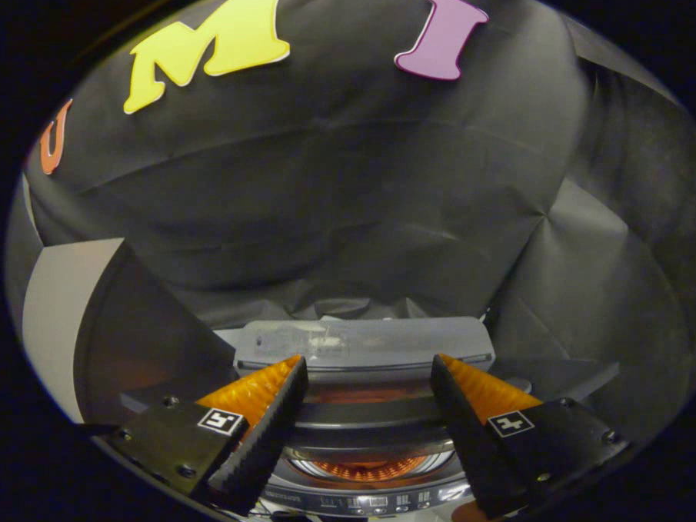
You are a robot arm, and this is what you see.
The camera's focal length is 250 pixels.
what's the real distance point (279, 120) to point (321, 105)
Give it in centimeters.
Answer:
Approximately 6.4 cm.
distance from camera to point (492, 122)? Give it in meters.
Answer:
That's 0.296 m.
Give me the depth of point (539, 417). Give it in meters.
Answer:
Looks like 0.052 m.
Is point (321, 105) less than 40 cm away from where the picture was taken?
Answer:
Yes.
